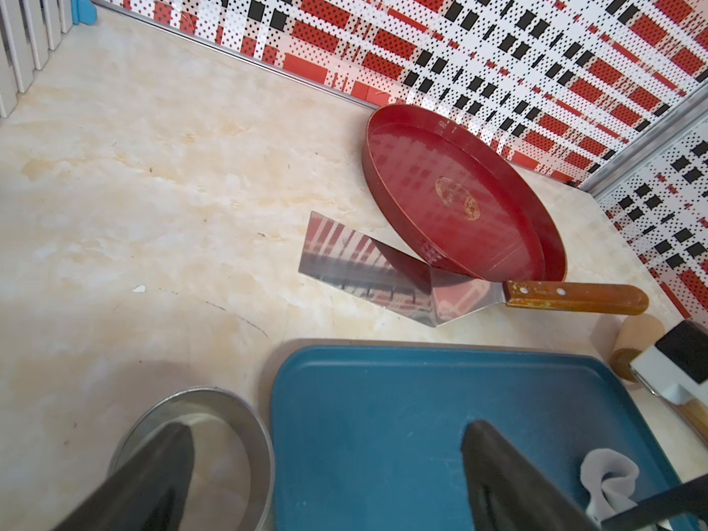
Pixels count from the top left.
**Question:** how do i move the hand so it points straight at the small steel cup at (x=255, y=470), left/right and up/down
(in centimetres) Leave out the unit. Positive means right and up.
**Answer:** (-3.5, -8.9)

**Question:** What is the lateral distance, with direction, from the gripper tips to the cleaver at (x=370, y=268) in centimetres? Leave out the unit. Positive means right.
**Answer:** 4.3

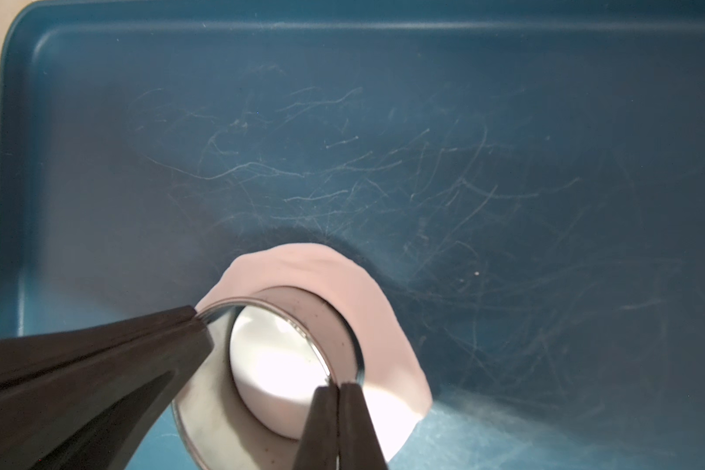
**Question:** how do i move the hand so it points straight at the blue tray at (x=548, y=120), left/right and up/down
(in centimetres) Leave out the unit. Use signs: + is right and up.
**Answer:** (7.0, 7.8)

